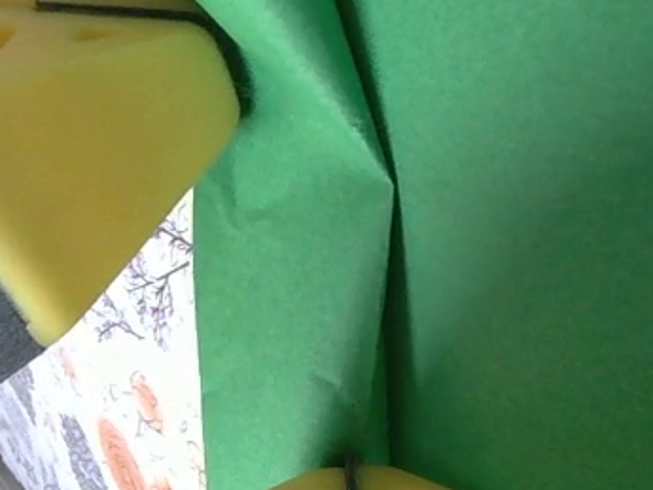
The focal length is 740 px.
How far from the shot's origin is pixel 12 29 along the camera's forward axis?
8.6cm

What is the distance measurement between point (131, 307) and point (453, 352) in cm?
11.0

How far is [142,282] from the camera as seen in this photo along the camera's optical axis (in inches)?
6.29

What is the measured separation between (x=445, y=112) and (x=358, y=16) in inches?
0.57

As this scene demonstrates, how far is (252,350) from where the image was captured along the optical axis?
0.103m

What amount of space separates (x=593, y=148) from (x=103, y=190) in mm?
55

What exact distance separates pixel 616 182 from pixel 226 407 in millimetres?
72

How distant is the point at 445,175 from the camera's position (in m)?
0.071

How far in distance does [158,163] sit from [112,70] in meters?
0.013

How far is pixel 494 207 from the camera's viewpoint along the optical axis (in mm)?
67

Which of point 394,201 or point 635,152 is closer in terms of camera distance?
point 635,152

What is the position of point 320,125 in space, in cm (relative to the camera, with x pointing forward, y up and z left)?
(8.2, 1.3, 0.1)

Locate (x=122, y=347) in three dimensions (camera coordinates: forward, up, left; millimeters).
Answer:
(190, -26, 52)

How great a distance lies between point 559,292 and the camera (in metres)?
0.065

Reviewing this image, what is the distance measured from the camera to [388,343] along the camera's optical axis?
3.40 inches

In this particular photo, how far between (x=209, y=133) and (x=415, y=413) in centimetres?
4.3

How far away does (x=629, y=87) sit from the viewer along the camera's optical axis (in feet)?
0.175

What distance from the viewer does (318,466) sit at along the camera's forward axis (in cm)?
9.6

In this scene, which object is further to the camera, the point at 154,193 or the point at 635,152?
the point at 154,193

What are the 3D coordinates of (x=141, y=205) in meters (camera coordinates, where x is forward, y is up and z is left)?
(0.090, 0.005, 0.022)

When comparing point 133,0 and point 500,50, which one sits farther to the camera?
point 133,0
